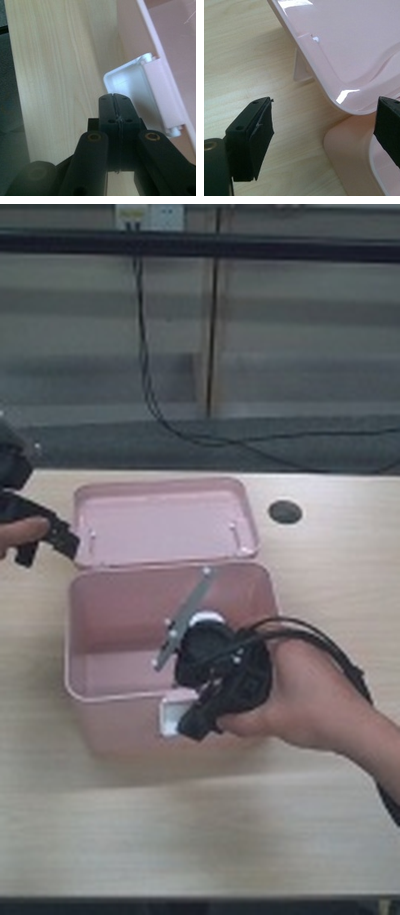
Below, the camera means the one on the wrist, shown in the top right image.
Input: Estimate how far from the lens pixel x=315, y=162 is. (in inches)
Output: Pixel x=315, y=162 sits about 9.2 inches away.
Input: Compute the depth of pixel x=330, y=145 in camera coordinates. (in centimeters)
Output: Maybe 21.3 centimeters.
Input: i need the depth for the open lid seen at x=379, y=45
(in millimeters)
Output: The camera is 173 millimeters from the open lid seen at x=379, y=45.
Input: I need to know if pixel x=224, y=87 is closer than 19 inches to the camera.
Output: Yes.
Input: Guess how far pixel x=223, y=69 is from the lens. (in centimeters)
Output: 23.1 centimeters from the camera.
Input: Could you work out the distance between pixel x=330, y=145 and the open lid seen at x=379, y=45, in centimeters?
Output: About 12.4 centimeters.
